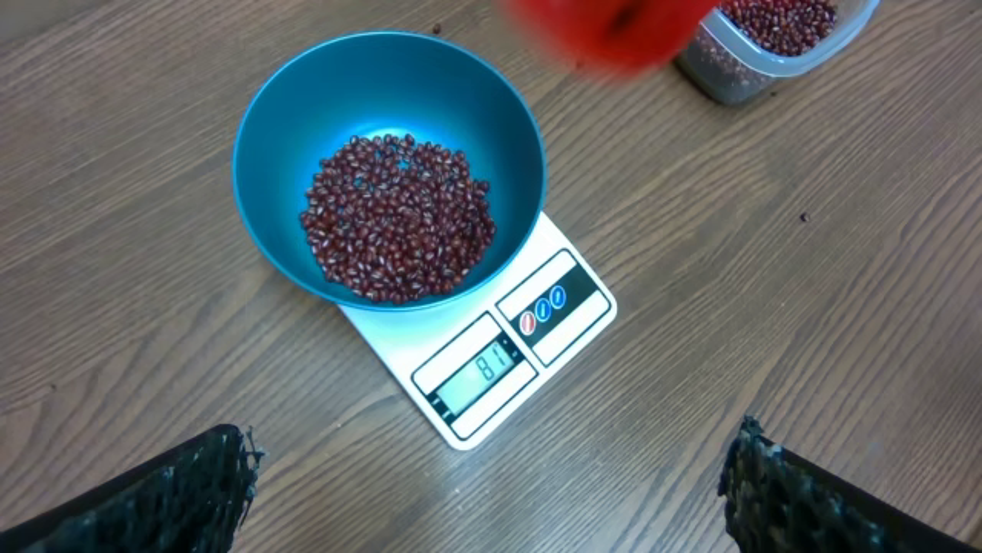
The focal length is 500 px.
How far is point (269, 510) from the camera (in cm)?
30.4
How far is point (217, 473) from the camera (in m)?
0.085
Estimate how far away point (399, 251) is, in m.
0.310
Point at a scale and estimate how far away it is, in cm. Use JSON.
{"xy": [471, 352], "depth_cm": 32.8}
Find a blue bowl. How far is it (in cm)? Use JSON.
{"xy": [387, 82], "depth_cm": 31.4}
